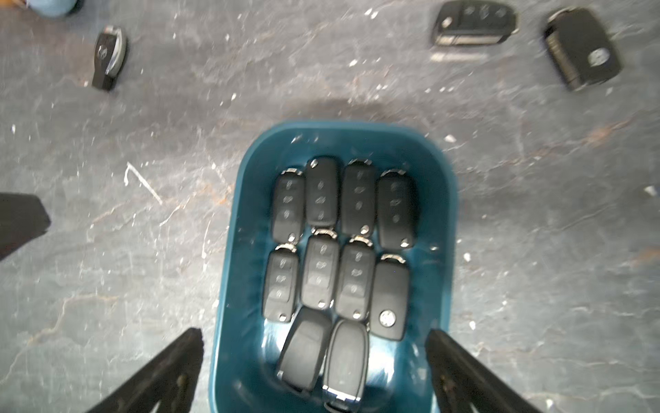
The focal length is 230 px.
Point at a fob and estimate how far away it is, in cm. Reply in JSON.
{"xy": [358, 187], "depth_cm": 21.6}
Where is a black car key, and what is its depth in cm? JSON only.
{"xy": [388, 313], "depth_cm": 20.5}
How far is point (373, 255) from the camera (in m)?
0.21
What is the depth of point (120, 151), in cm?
28.7
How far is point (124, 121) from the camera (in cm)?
28.9
